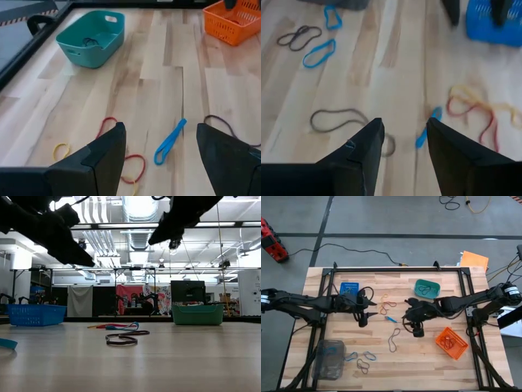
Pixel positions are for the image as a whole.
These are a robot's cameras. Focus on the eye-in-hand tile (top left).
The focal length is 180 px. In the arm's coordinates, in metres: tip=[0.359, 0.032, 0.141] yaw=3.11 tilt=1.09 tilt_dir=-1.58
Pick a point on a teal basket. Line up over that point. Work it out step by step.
Teal basket: pixel (91, 37)
Spot straight below the gripper: (159, 195)
Error right in the picture: about -0.156 m
Error up in the picture: about 0.359 m
Picture right, in the arm's axes = (cos(yaw), sin(yaw)) = (cos(3.11), sin(3.11)) = (-1.000, 0.032)
Picture up, in the arm's axes = (-sin(yaw), cos(yaw)) = (-0.032, -1.000)
Move = error right * picture right + error up * picture up = -0.156 * (-1.000, 0.032) + 0.359 * (-0.032, -1.000) = (0.145, -0.364) m
Target = tip + move = (0.359, 0.032) + (0.145, -0.364) = (0.504, -0.332) m
Length of the move = sqrt(0.145^2 + (-0.364)^2) = 0.392 m
Already lined up (within 0.02 m)? 0.392 >= 0.02, so no
